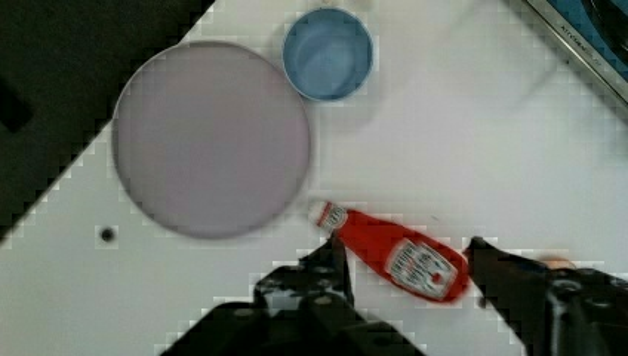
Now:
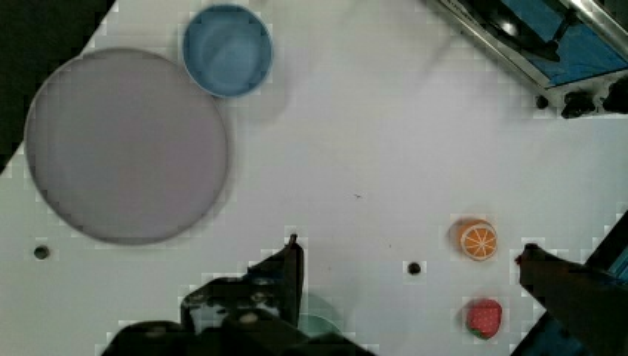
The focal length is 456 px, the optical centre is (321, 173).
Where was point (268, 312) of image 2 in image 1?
on the gripper
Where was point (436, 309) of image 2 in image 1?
hidden
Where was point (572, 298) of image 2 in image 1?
on the gripper
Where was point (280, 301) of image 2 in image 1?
on the gripper
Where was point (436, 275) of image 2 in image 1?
hidden
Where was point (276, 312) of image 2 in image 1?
on the gripper
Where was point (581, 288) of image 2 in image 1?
on the gripper
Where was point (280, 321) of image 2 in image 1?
on the gripper
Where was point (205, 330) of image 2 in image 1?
on the gripper
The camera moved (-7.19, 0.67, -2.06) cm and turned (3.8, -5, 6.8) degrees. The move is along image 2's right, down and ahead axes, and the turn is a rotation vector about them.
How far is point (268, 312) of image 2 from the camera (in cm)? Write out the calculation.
Match in image 1: it moves with the camera, so can't triangulate
Depth by eye ≈ 10.6 cm
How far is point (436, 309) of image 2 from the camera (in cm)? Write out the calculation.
Match in image 1: hidden, so can't triangulate
Depth by eye ≈ 59.8 cm
